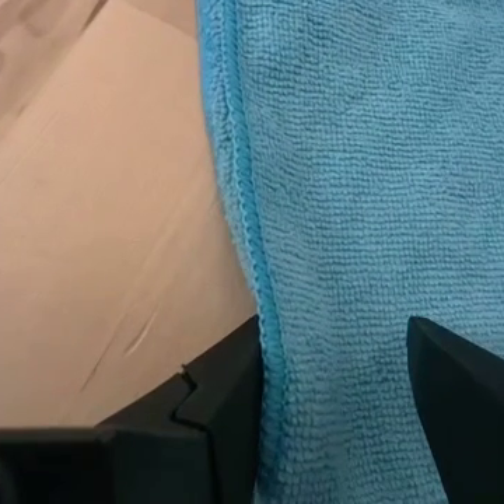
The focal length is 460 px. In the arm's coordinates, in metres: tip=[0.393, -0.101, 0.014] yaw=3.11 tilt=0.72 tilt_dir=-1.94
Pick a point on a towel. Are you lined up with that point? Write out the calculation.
Towel: pixel (478, 147)
Going straight down, the gripper lands at: (340, 335)
Gap right in the image ≈ 0.043 m
Gap up in the image ≈ 0.056 m
Image right, in the arm's axes = (cos(yaw), sin(yaw)) = (cos(3.11), sin(3.11)) = (-1.000, 0.032)
Image up, in the arm's axes = (-sin(yaw), cos(yaw)) = (-0.032, -1.000)
Move = gap right · image right + gap up · image up = 0.043 · (-1.000, 0.032) + 0.056 · (-0.032, -1.000) = (-0.045, -0.055) m
New position = tip + move = (0.393, -0.101) + (-0.045, -0.055) = (0.348, -0.156) m
Length of the move = √((-0.045)² + (-0.055)²) = 0.071 m
Lined up (within 0.02 m)? 0.071 ≥ 0.02, so no
